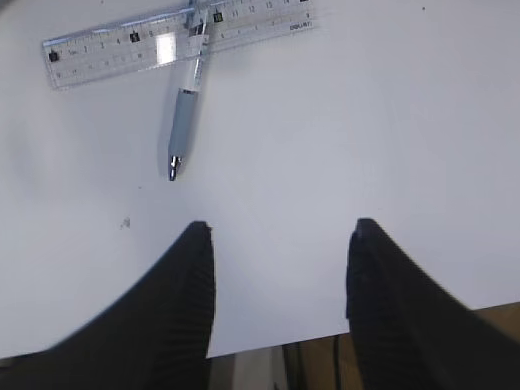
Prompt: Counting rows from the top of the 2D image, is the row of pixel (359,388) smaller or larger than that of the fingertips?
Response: larger

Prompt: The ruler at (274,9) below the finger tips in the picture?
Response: no

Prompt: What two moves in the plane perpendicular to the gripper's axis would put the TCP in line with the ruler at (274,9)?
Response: right by 0.1cm, up by 2.0cm

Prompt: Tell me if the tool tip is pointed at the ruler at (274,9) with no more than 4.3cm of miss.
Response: yes

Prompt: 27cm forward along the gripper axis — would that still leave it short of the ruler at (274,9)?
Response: no

